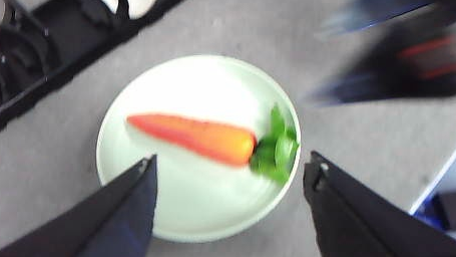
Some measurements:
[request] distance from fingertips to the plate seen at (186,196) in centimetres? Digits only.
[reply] 32.7
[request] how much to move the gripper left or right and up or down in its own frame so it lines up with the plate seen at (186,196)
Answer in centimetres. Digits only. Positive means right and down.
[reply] (-4.5, 19.3)
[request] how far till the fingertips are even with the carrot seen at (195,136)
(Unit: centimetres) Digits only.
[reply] 28.7
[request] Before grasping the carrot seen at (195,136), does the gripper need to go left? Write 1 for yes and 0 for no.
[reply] 1
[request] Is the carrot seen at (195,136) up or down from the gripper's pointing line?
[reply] down
